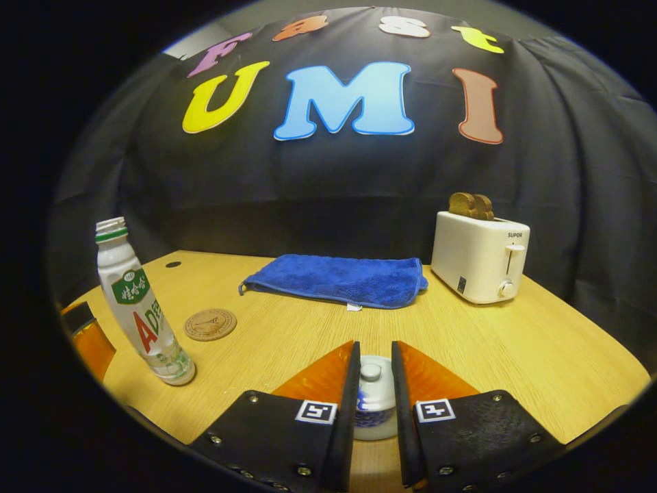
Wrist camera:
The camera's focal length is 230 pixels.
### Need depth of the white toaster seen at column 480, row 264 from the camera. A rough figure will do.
305 mm

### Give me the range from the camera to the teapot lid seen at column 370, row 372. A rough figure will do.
107 mm

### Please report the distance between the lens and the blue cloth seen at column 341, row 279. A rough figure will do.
424 mm

